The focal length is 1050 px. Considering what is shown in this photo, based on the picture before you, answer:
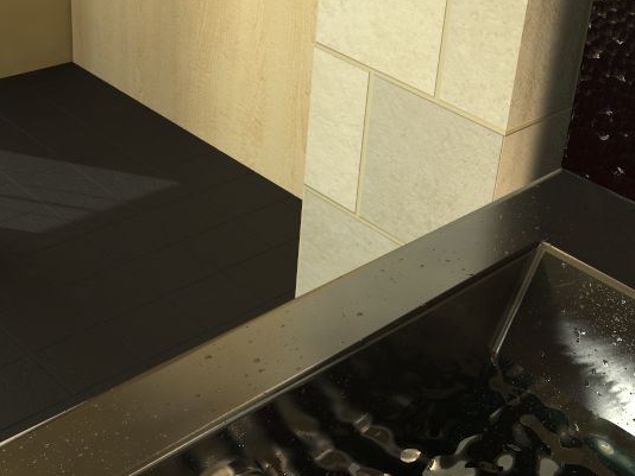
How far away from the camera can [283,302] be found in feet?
7.61

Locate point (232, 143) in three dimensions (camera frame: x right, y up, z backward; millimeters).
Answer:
(-227, 255, -2841)

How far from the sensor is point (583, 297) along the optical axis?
112 cm

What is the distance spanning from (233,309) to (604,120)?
999mm

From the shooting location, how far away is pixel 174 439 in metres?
0.87

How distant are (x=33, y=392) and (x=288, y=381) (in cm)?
121

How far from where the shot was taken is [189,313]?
226 centimetres

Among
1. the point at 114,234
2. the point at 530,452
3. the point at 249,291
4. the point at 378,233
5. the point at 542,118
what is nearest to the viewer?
the point at 530,452

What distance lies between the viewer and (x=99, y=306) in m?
2.27

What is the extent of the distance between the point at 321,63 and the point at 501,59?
1.42ft

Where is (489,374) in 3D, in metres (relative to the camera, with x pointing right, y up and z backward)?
(0.19, -0.15, -1.14)

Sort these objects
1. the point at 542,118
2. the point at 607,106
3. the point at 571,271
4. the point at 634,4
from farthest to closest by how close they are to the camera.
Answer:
1. the point at 542,118
2. the point at 607,106
3. the point at 634,4
4. the point at 571,271

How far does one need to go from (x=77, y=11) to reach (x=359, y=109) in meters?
1.56

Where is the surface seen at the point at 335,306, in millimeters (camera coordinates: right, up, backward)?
(18, -66, -1034)

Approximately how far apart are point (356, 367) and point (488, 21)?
84 centimetres

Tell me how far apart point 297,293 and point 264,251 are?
241mm

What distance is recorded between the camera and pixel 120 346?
2162 mm

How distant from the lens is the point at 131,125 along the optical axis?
2.98 metres

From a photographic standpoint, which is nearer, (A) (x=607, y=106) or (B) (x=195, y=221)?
(A) (x=607, y=106)

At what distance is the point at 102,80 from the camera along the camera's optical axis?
127 inches

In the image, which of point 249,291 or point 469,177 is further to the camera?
point 249,291

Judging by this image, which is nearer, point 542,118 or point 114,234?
point 542,118

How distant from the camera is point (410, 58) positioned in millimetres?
1804
